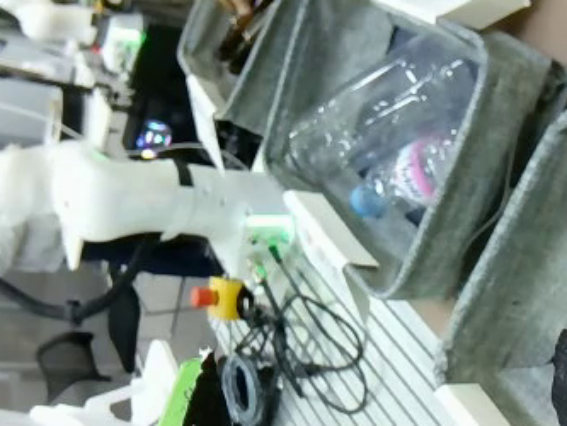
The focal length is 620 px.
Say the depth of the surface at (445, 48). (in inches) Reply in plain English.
From where the picture was taken, the surface at (445, 48) is about 20.0 inches away.
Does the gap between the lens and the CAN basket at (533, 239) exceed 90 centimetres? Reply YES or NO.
NO.
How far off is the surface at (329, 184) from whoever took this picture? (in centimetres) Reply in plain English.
The surface at (329, 184) sits 64.1 centimetres from the camera.
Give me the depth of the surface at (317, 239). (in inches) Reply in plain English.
The depth of the surface at (317, 239) is 22.1 inches.
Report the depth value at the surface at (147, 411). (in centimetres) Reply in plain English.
The estimated depth of the surface at (147, 411) from the camera is 120.4 centimetres.
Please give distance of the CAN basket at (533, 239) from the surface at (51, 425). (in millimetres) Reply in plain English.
Measured in 3D, the distance from the CAN basket at (533, 239) to the surface at (51, 425) is 877 millimetres.
